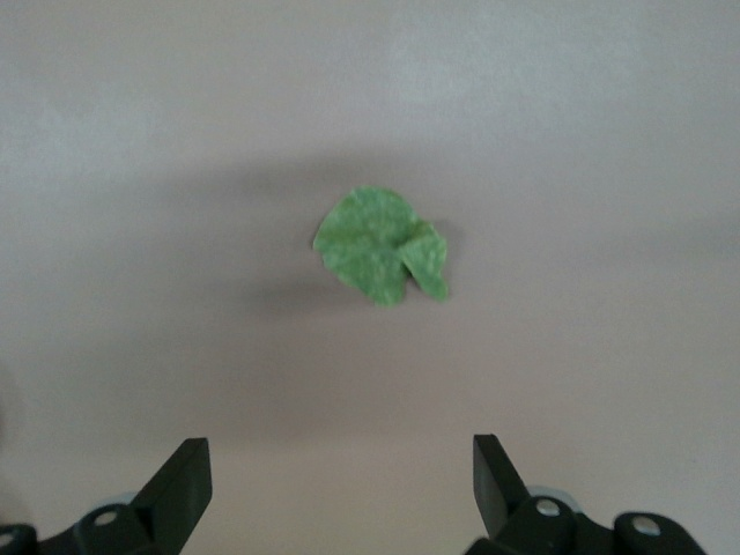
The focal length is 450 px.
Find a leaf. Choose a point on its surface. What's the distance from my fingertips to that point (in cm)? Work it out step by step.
Where the fingertips would meet: at (343, 442), depth ≈ 16.4 cm
Leaf: at (374, 242), depth ≈ 40.6 cm
Forward = object depth - fingertip depth = 40.6 - 16.4 = 24.2 cm
Right of the fingertips ≈ 1.2 cm
Down from the fingertips ≈ -9.3 cm
Straight-line distance = √(forward² + right² + down²) = √(24.2² + 1.2² + (-9.3)²) = 26.0 cm
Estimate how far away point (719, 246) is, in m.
0.394
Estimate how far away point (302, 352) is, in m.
0.455
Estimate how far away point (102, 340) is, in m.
0.465
